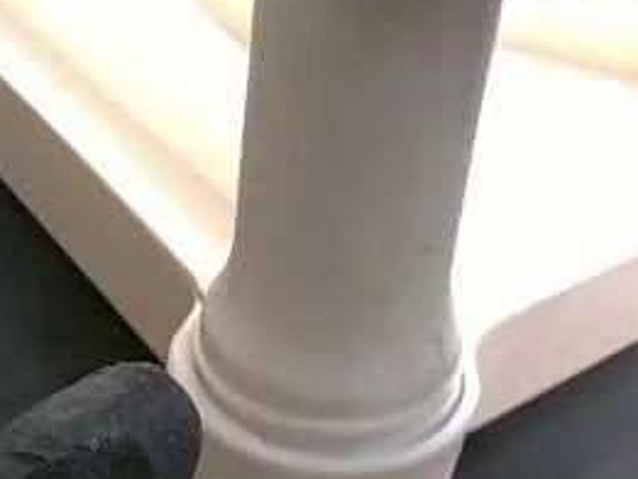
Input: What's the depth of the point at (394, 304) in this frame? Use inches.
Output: approx. 5.7 inches
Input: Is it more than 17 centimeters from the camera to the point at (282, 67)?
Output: no
